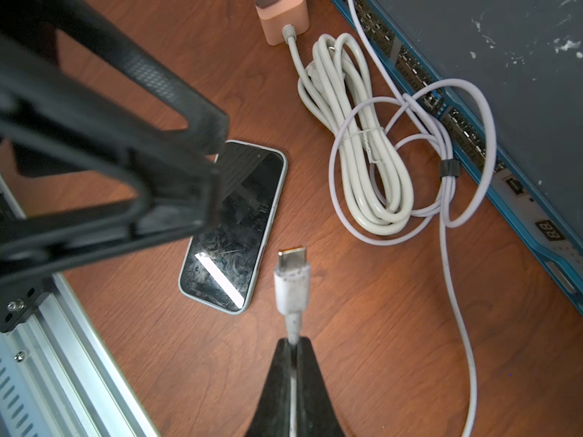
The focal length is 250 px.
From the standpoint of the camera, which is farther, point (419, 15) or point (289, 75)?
point (289, 75)

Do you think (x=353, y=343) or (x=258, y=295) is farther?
(x=258, y=295)

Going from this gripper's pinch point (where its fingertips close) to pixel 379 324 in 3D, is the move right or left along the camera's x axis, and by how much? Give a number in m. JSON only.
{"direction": "right", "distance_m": 0.071}

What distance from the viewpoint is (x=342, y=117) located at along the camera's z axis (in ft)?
0.67

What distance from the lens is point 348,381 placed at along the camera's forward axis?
0.672 ft

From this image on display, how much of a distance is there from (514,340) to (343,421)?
0.21 m

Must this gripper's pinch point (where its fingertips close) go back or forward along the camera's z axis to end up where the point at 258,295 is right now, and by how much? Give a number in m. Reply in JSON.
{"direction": "forward", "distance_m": 0.138}

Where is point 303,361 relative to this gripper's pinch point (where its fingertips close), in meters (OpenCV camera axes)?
(0.000, -0.007, -0.017)

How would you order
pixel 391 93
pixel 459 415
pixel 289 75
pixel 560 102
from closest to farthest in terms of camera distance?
1. pixel 560 102
2. pixel 459 415
3. pixel 391 93
4. pixel 289 75

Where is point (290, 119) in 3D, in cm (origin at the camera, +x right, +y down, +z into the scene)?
(-0.1, -9.5, 25.3)

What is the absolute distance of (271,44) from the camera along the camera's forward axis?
0.27 meters

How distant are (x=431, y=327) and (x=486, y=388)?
54 millimetres

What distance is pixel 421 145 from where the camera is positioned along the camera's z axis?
0.22 meters

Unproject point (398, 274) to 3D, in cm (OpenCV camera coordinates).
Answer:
(9.3, 4.5, 20.9)

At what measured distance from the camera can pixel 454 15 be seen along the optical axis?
0.617ft

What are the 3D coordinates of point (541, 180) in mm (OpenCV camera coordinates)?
(169, -24, 159)

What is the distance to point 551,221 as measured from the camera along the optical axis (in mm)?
162

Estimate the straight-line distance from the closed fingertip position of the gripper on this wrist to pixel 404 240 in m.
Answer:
0.15

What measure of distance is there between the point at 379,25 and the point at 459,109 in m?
0.10

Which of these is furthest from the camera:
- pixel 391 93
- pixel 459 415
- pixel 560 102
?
pixel 391 93

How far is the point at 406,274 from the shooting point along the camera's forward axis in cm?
20.8

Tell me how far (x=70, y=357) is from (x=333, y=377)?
0.32m

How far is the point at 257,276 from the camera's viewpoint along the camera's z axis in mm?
235

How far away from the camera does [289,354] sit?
8.6cm

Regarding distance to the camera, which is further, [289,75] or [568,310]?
[289,75]

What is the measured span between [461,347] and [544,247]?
0.314 ft
